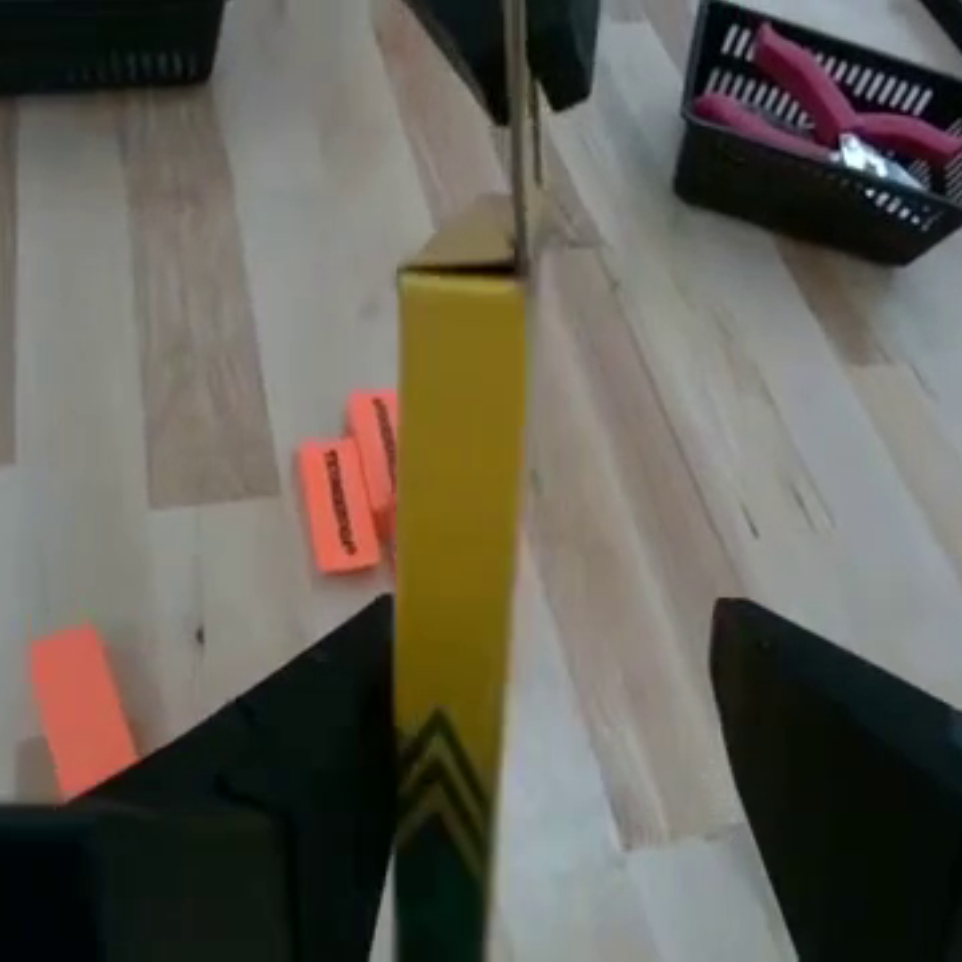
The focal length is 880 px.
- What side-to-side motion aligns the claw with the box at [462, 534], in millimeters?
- Left by 12 millimetres
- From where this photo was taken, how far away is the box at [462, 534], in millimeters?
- 65 millimetres
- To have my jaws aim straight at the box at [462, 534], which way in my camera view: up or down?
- Up
